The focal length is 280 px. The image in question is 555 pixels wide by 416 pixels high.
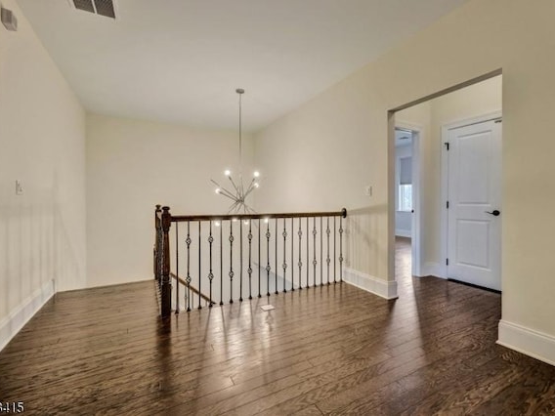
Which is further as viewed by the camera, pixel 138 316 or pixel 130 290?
pixel 130 290

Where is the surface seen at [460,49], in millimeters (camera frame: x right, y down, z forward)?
(1640, -1419, 2479)

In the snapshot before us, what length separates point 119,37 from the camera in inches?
115

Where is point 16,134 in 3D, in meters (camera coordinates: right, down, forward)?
(-2.30, -0.65, 2.53)

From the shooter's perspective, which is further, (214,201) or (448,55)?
(214,201)

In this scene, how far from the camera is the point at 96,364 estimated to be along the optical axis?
2007 mm

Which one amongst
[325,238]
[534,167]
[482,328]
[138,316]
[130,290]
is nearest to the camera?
[534,167]

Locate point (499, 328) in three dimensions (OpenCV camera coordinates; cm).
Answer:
(179, 97, 222)

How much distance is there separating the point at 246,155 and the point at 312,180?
102 inches

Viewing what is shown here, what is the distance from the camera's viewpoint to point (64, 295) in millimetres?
3631

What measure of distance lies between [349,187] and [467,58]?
1.89 metres

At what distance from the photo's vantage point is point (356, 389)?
1.70 m

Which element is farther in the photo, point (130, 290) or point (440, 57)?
point (130, 290)

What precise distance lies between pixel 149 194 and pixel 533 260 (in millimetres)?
5897

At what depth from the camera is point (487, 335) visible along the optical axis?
2329 millimetres

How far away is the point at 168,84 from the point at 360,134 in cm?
275

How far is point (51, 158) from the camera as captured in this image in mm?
3442

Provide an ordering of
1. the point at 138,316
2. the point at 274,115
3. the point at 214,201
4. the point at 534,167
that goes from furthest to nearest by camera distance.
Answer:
the point at 214,201 → the point at 274,115 → the point at 138,316 → the point at 534,167

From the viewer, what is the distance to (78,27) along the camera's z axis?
9.11ft

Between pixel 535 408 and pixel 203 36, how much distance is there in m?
3.82

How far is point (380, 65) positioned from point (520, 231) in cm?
232

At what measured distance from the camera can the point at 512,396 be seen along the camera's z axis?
1.60m

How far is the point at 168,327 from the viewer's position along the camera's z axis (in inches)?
103
